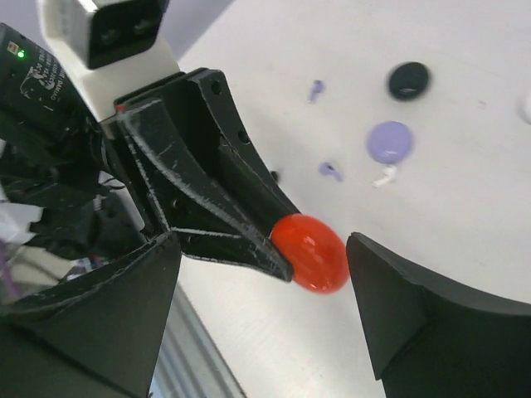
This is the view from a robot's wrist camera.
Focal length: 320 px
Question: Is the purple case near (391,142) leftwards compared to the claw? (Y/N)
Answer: N.

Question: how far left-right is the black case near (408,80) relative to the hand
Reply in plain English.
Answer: 16.7 centimetres right.

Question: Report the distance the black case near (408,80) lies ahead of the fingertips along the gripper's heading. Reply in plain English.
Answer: 26.6 centimetres or so.

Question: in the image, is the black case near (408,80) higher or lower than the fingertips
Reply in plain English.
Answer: In the image, the black case near (408,80) appears higher than the fingertips.

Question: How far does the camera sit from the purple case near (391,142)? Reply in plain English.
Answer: About 35.9 centimetres from the camera.

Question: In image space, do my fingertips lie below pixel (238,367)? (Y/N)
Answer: N.

